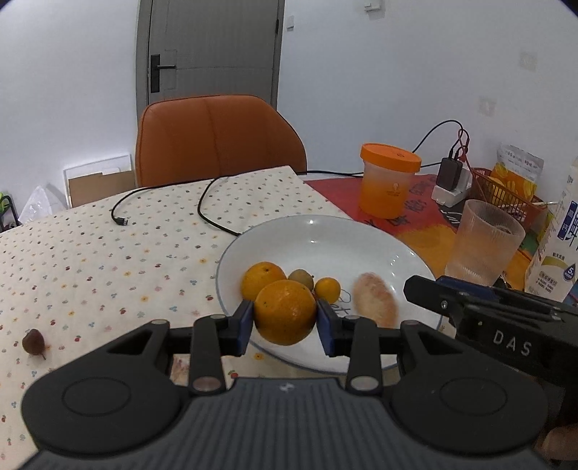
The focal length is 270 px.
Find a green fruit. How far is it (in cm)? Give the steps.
Pixel: (298, 273)
Opposite edges: (292, 272), (313, 283)
Span in pixels = √((313 − 292)² + (283 − 272)²) = 24 px
Physical span ≈ 2.2 cm
Distance = focal length × physical span ÷ span in pixels = 270 × 2.2 ÷ 24 = 24.8 cm
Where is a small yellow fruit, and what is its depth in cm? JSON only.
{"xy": [328, 289], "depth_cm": 22.9}
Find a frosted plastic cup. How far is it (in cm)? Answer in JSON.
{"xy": [488, 237], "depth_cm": 22.1}
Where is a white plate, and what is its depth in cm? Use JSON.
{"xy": [340, 248], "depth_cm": 30.0}
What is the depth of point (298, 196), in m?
0.450
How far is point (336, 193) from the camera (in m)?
0.482
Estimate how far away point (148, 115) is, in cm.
47.1
